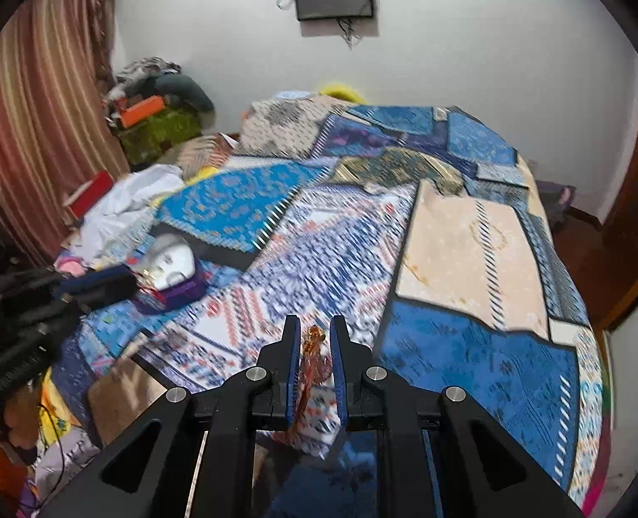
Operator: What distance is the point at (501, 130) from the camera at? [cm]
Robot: 108.1 cm or so.
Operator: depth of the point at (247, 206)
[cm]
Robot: Estimated at 35.3 cm.
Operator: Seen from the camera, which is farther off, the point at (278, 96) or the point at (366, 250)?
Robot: I think the point at (278, 96).
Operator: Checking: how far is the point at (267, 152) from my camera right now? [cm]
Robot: Roughly 59.2 cm from the viewpoint.
